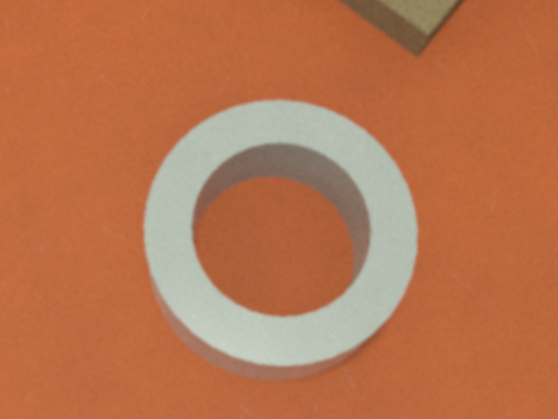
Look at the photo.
From where the picture was taken, the spot at [357, 40] is about 517 mm away.
Taking depth into account, the spot at [390, 19] and the spot at [116, 416] are 227 mm apart.
The camera sees the spot at [390, 19] at a depth of 504 mm.
The spot at [95, 123] is at a depth of 493 mm.
Seen from the camera, the spot at [116, 416] lies at a depth of 456 mm.
